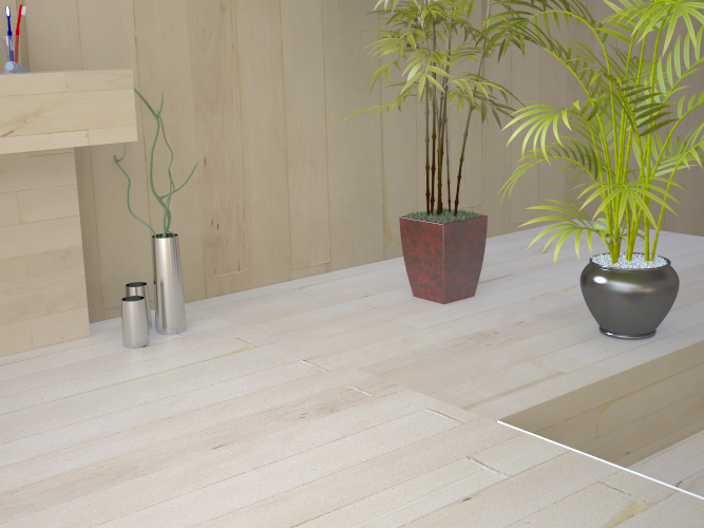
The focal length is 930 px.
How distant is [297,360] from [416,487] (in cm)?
79

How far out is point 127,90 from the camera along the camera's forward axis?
226 cm

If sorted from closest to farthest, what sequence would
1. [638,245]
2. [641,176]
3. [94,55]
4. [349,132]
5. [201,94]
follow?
[641,176] → [94,55] → [201,94] → [349,132] → [638,245]

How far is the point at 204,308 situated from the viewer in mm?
3000

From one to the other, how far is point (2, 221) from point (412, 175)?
1664 mm

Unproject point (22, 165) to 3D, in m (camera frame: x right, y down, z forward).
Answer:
(-0.90, -0.27, 2.52)

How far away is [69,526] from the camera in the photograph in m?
1.63

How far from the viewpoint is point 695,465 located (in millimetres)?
2428

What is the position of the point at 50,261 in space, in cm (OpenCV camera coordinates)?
(-86, -1, 261)

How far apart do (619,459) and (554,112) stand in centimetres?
211

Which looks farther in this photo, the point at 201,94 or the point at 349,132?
the point at 349,132

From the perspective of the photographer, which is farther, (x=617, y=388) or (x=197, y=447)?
(x=617, y=388)

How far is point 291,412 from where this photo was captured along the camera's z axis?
2.13m

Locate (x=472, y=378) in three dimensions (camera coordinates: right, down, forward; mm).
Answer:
(294, 281, 2317)

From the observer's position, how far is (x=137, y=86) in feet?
9.33

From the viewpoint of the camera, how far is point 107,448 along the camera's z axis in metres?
1.95

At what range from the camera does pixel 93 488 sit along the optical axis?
1.77 m

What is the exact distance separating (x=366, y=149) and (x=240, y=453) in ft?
5.87

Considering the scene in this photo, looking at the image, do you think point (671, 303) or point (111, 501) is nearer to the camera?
point (111, 501)

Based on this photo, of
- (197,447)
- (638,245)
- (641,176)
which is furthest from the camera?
(638,245)

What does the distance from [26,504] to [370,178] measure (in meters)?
2.07

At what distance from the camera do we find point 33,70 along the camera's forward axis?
8.62 feet

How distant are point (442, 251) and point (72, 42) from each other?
1276 mm
